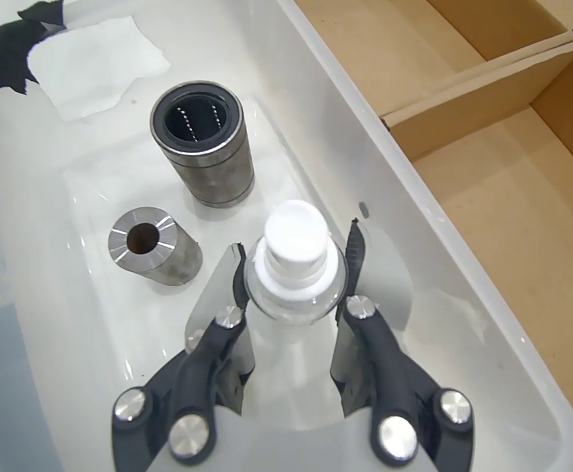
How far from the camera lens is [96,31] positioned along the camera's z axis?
15.8 cm

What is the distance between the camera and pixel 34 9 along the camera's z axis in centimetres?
14.0

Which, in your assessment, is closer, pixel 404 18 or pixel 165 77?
pixel 165 77

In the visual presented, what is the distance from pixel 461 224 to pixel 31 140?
320mm

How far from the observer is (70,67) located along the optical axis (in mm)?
168

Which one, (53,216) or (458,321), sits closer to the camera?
(458,321)

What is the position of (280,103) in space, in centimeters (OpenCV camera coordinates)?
(-0.7, -10.8, 22.7)

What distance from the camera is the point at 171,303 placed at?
0.639 feet

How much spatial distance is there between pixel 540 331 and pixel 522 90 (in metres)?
0.190

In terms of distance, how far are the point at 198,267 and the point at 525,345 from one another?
7.30 inches

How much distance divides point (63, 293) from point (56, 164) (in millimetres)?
105

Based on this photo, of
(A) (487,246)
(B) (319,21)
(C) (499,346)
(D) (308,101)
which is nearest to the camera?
(C) (499,346)

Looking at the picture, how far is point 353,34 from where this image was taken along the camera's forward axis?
0.270 meters

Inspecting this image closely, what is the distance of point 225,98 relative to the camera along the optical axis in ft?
0.522

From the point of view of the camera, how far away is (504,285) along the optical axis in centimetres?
19.1

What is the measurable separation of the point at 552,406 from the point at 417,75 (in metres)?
0.276

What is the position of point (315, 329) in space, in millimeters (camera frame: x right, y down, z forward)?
(19, 65, 189)

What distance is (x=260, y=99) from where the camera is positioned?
244 millimetres

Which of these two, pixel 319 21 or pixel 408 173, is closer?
pixel 408 173

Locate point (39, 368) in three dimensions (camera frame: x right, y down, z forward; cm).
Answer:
(-16.5, 8.8, 18.2)

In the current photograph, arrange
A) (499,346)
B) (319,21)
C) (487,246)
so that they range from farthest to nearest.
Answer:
(319,21) > (487,246) > (499,346)

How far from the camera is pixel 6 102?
165 mm

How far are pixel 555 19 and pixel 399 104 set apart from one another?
18.5cm
